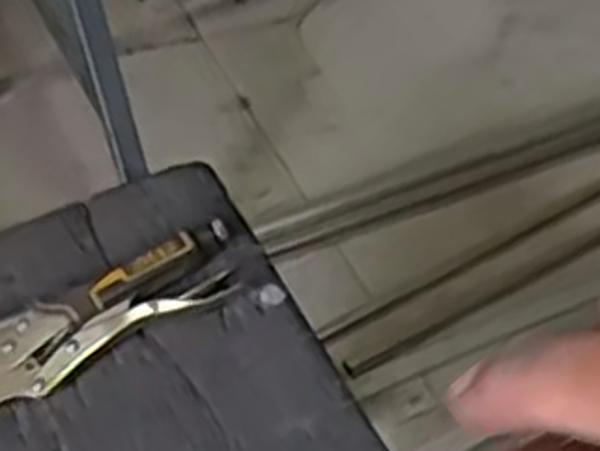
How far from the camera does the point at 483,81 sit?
1.458m

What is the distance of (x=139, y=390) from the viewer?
766 mm

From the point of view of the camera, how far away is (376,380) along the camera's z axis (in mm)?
1206

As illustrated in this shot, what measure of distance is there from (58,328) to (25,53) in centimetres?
79.2

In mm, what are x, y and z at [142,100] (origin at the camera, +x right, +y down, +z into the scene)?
(-185, -147, 1434)

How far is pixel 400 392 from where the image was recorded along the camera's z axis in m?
1.201

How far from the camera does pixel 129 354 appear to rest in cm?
78.4

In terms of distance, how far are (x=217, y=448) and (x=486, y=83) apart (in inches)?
32.32

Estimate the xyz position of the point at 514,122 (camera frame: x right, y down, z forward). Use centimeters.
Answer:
(25.8, -12.3, 145.3)

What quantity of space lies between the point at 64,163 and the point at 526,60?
55.3cm

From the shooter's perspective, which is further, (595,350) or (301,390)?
(301,390)

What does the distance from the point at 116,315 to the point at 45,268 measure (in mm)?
73

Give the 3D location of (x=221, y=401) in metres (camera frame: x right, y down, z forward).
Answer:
(-0.050, 0.112, 0.764)

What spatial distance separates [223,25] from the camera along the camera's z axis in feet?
4.931

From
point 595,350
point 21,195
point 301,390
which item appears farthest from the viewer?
point 21,195

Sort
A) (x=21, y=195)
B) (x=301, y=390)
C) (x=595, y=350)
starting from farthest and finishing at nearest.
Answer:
1. (x=21, y=195)
2. (x=301, y=390)
3. (x=595, y=350)

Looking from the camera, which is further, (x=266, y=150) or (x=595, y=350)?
(x=266, y=150)

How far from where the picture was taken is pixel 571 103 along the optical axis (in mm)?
1444

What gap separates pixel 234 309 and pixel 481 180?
0.625 metres

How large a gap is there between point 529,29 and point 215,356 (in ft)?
2.598

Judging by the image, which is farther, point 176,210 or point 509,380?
point 176,210

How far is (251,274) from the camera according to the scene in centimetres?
81.6

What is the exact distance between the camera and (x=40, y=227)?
83.9cm
